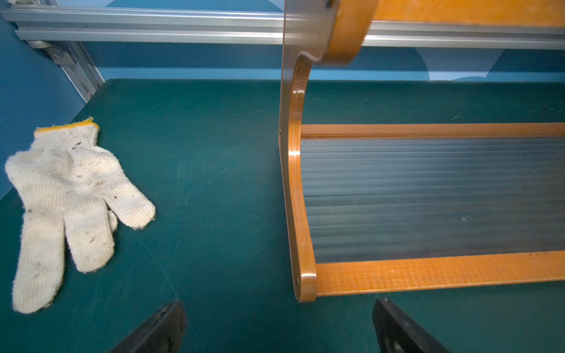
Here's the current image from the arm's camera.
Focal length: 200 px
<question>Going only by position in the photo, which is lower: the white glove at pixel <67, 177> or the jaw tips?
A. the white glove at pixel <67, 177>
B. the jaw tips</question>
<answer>B</answer>
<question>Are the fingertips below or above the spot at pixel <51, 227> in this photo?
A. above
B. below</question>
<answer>B</answer>
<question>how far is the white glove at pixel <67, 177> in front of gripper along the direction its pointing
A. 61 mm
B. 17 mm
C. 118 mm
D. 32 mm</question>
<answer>C</answer>
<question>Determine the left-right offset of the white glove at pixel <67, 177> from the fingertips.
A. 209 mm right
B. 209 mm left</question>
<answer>B</answer>
